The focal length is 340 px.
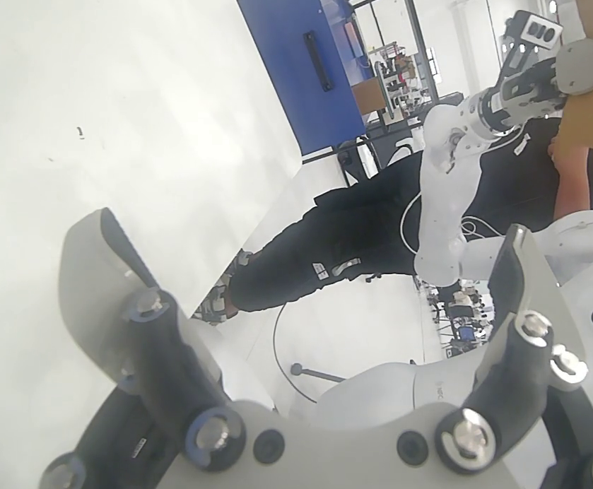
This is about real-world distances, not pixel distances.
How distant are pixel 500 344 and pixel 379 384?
500 mm

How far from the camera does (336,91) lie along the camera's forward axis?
0.783 m

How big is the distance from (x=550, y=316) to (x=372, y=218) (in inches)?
33.19

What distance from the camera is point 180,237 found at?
0.403 metres

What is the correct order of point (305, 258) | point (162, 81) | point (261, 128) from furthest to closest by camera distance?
point (305, 258) > point (261, 128) > point (162, 81)

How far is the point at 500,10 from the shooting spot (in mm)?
5553

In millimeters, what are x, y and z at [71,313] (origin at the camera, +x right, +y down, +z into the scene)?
(-51, 15, 83)

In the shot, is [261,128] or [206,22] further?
[261,128]

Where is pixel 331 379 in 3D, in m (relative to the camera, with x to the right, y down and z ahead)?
(0.190, 0.730, 1.888)

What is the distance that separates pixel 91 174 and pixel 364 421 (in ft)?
1.516

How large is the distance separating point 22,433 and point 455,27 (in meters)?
7.774

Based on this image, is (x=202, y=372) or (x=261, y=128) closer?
(x=202, y=372)

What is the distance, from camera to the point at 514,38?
1.264 feet

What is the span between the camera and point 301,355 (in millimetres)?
1968

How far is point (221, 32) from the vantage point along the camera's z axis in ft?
1.941

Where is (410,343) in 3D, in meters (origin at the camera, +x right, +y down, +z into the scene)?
(1.403, 1.232, 4.138)

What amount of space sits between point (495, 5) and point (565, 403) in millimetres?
8102

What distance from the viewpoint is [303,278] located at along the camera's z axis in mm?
1088

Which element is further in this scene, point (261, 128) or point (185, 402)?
point (261, 128)

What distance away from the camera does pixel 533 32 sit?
0.373 meters

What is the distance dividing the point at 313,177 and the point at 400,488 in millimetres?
2872

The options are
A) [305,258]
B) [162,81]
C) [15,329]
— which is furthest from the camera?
[305,258]

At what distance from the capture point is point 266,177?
623mm
